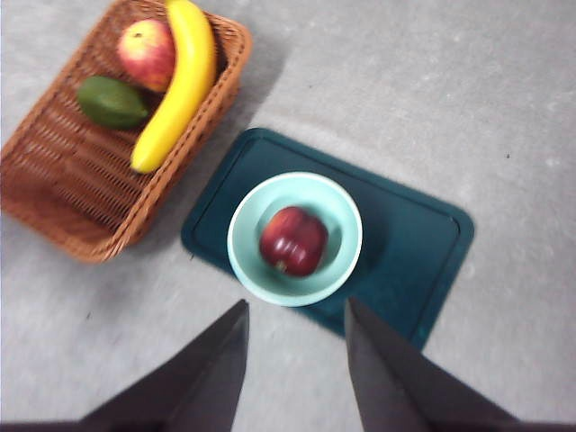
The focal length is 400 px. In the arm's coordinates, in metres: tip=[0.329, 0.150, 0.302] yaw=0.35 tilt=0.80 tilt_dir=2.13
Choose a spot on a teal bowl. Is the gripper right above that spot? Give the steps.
Teal bowl: at (342, 255)
Spot straight below the gripper: (356, 365)
Offset right in the image ≈ -0.005 m
Offset up in the image ≈ 0.092 m
Image right, in the arm's axes = (cos(yaw), sin(yaw)) = (cos(0.35), sin(0.35)) = (0.939, 0.343)
Image up, in the arm's axes = (-sin(yaw), cos(yaw)) = (-0.343, 0.939)
Move = offset right × image right + offset up × image up = -0.005 × (0.939, 0.343) + 0.092 × (-0.343, 0.939) = (-0.036, 0.085) m
Target = tip + move = (0.329, 0.150) + (-0.036, 0.085) = (0.293, 0.235) m
Distance to move = √((-0.036)² + 0.085²) = 0.092 m
Lined up (within 0.02 m)? 0.092 ≥ 0.02, so no
